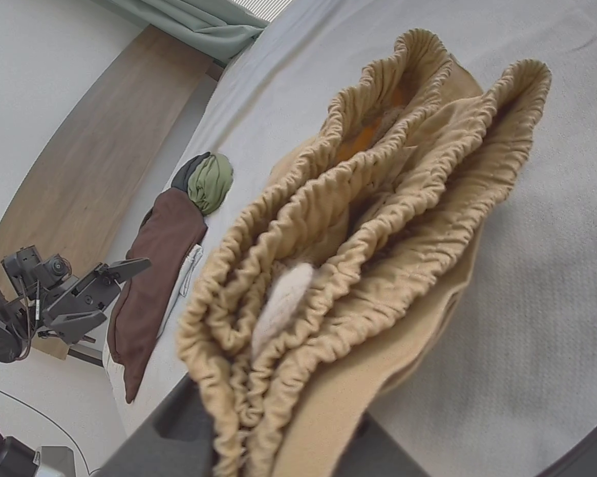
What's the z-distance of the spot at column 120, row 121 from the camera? The spot at column 120, row 121 sits about 82.6 cm away.
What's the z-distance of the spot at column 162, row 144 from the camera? The spot at column 162, row 144 sits about 94.0 cm away.
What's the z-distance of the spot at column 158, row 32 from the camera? The spot at column 158, row 32 sits about 93.6 cm away.
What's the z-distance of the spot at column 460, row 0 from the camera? The spot at column 460, row 0 sits about 18.6 cm away.
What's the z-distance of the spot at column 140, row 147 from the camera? The spot at column 140, row 147 sits about 87.6 cm away.
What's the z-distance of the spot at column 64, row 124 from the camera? The spot at column 64, row 124 sits about 68.6 cm away.
